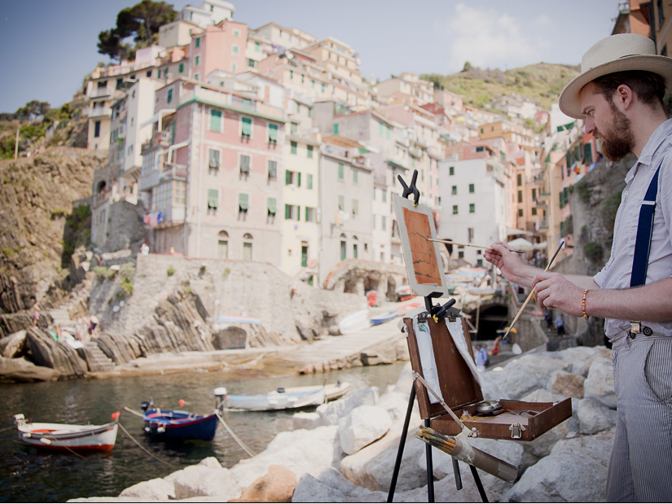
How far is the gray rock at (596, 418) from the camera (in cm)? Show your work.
Edge pixels: (576, 415), (616, 415)
Real size ≈ 32.7 cm
Size in pixels = 616 - 576 = 40 px
Focal length ≈ 500 px
Distance = focal length * real size / size in pixels = 500 * 32.7 / 40 = 408.8 cm
